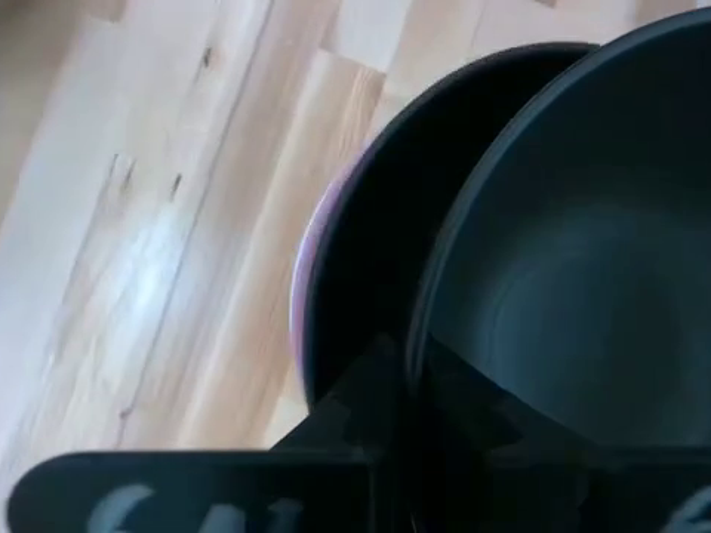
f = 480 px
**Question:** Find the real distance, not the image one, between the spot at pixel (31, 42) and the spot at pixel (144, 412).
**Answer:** That's roughly 21.8 cm.

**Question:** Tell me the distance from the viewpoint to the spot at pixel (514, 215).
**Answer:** Its depth is about 13.0 cm.

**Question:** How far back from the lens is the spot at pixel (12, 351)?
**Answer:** Roughly 26.0 cm.

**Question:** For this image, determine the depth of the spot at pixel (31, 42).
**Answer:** I'd estimate 26.8 cm.

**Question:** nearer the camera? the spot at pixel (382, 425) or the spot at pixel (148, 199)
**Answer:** the spot at pixel (382, 425)

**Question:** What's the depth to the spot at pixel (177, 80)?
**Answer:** Somewhere near 27.6 cm.

